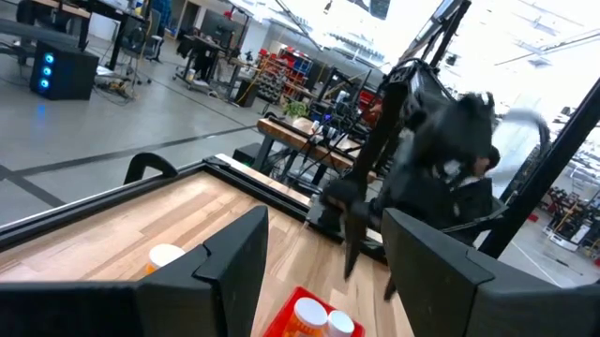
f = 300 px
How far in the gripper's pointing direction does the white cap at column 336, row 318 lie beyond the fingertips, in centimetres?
Approx. 21.2 cm.
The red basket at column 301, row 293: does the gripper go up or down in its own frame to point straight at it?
Down.
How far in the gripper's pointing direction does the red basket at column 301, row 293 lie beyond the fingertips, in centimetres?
Approx. 25.5 cm.
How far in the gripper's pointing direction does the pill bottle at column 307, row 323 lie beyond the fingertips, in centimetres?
Approx. 19.3 cm.
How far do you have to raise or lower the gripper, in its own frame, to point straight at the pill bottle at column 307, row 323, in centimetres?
25.2 cm down.
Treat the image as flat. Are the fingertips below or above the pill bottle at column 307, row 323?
Above.
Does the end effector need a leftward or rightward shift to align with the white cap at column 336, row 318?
Right.
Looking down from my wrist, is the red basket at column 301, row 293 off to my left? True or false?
True.
